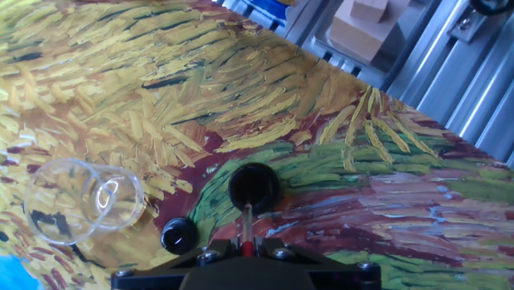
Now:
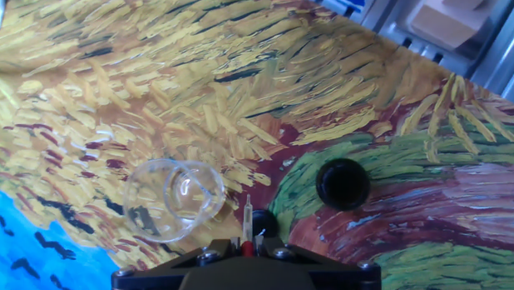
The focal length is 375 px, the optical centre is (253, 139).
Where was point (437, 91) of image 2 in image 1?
[354, 102]
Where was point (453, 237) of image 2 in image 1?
[369, 246]
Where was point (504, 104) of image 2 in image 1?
[417, 116]
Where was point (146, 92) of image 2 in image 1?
[72, 97]
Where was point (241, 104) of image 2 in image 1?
[167, 111]
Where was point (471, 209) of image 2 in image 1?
[386, 217]
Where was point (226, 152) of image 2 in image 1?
[150, 158]
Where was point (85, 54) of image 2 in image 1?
[13, 58]
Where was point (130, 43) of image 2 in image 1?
[60, 49]
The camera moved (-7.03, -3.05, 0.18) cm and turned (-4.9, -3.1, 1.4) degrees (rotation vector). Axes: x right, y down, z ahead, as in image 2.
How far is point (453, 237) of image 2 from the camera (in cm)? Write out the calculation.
Match in image 1: (369, 246)
Lens distortion: small
With the camera's turn undone = (369, 246) rotated by (4.9, 3.1, -1.4) degrees = (391, 211)
Shift in x = 391 - 453 = -62 px
Pixels from centre = 391 - 253 = 138 px
Depth = (focal length * move right - pixels from centre * move ahead) / shift = (375 * (-7.03) - 138 * 0.18) / (-62) = (-2636.25 - 24.84) / (-62) = -2661.09 / (-62) = 42.9 cm
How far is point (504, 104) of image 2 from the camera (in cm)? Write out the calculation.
Match in image 1: (417, 116)
Lens distortion: small
With the camera's turn undone = (417, 116) rotated by (4.9, 3.1, -1.4) degrees = (442, 78)
Shift in x = 442 - 504 = -62 px
Pixels from centre = 442 - 253 = 189 px
Depth = (focal length * move right - pixels from centre * move ahead) / shift = (375 * (-7.03) - 189 * 0.18) / (-62) = (-2636.25 - 34.02) / (-62) = -2670.27 / (-62) = 43.1 cm
